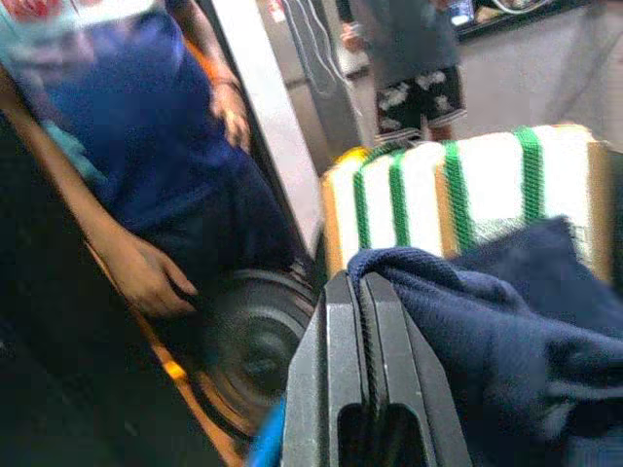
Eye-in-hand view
(1) What distance separates point (503, 177) from the camera, in inches? Roughly is fine.
Solution: 12 inches.
(2) Find which of the cloth at pixel (467, 321) and point (125, 16) lies farther from the camera.
Solution: point (125, 16)
(3) Distance from camera: which is greater, point (447, 275) or point (407, 171)?
Solution: The farther one is point (407, 171).
(4) Please compare point (351, 439) and point (51, 64) and say which is nearer to the camera.
Solution: The nearer one is point (351, 439).
(5) How far away does point (460, 349) sit from the point where this was shot, in inches? Roughly is fine.
Solution: Close to 4 inches.
